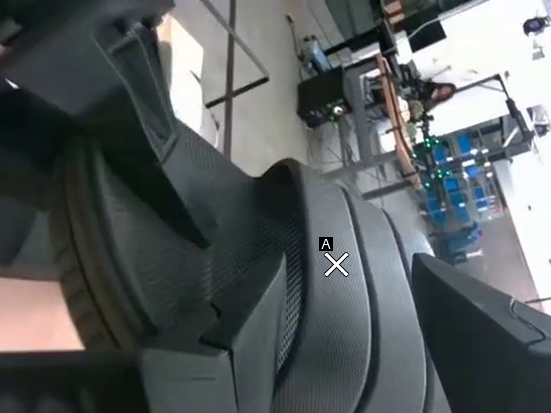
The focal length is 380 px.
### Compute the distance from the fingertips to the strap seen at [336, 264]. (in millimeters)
Approx. 7 millimetres.

